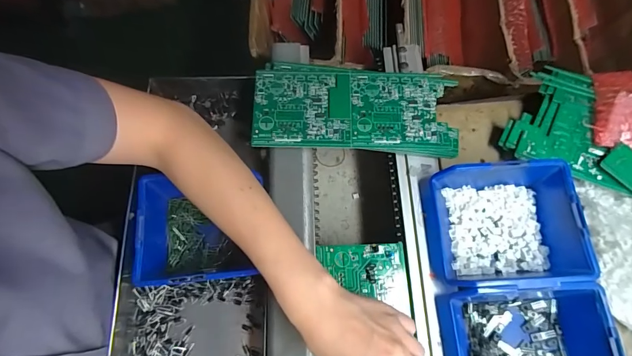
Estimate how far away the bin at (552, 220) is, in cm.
36.5
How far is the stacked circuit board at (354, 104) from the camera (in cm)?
41.2
